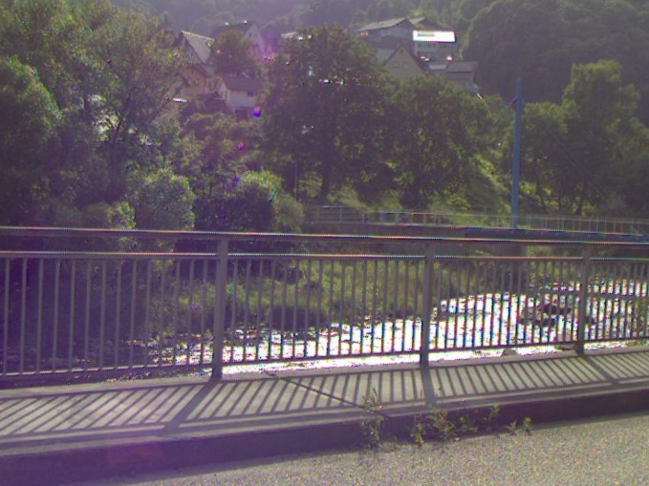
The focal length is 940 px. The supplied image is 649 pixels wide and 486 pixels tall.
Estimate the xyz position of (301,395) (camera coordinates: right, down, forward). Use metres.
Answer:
(-0.19, 1.14, 7.30)

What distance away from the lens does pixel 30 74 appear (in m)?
38.7

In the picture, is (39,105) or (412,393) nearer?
(412,393)

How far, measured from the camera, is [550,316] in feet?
34.8

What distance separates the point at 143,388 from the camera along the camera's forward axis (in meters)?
6.96

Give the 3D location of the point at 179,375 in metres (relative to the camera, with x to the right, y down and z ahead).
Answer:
(-1.20, 1.04, 7.59)

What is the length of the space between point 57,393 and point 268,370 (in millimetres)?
2008

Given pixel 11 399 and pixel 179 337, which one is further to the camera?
pixel 179 337

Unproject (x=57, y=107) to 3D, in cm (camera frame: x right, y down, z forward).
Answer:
(-1137, -556, 3900)

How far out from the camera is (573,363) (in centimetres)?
974

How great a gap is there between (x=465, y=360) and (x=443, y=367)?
0.59m

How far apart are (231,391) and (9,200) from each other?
1546 inches

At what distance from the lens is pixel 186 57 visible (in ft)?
179

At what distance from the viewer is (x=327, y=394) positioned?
7.42 m

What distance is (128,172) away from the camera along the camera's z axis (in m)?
46.3

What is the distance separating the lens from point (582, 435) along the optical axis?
7391 millimetres

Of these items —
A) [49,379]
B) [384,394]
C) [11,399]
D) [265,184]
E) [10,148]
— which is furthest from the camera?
[265,184]

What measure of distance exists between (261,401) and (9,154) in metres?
39.7

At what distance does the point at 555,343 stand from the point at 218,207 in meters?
49.6

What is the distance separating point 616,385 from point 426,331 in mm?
1742

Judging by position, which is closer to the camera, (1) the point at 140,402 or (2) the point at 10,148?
(1) the point at 140,402

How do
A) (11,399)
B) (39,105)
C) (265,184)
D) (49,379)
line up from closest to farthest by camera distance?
(11,399) → (49,379) → (39,105) → (265,184)

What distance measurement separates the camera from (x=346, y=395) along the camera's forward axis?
7401 millimetres
